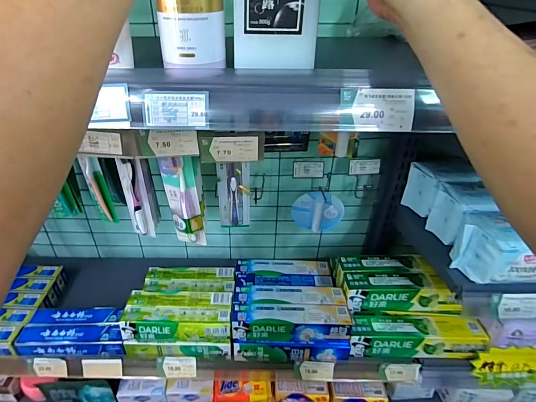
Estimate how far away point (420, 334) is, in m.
0.569
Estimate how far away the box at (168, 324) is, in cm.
57.1
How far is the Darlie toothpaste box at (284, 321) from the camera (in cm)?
57.5
